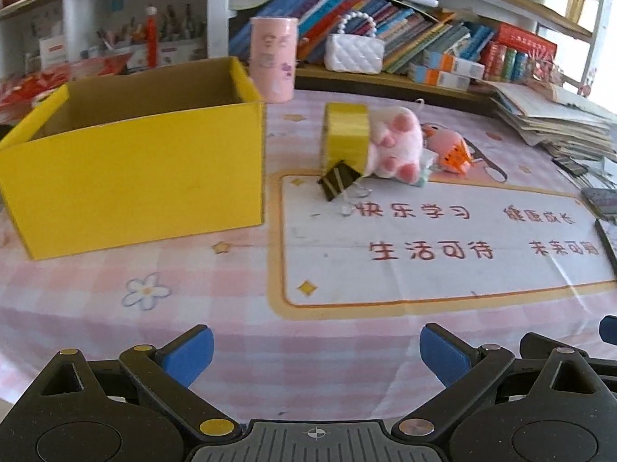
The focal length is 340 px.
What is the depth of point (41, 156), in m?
0.197
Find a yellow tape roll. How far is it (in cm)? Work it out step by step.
Location: (345, 137)
Endpoints: (322, 137), (368, 139)
Span in pixels = √((368 − 322)² + (139 − 137)²) = 46 px
Actual span ≈ 4.7 cm
Depth = focal length × actual span ÷ span in pixels = 340 × 4.7 ÷ 46 = 34.7 cm
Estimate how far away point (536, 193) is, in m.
0.446
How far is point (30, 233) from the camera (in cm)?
23.0
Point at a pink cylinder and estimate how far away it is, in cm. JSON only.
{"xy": [272, 64], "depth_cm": 54.2}
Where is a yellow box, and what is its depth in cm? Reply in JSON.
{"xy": [158, 154], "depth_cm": 24.4}
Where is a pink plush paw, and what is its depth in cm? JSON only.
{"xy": [409, 172], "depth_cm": 36.9}
